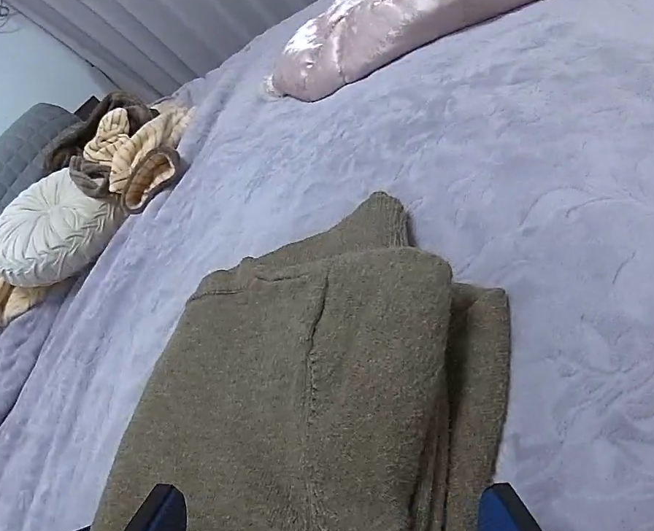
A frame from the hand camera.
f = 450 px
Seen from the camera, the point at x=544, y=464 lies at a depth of 14 cm.
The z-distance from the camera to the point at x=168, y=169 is 76 cm.
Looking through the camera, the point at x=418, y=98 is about 37 cm away.
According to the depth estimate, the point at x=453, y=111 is 32 cm from the camera.
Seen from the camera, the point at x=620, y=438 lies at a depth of 13 cm.
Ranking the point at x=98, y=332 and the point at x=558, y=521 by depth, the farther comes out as the point at x=98, y=332.
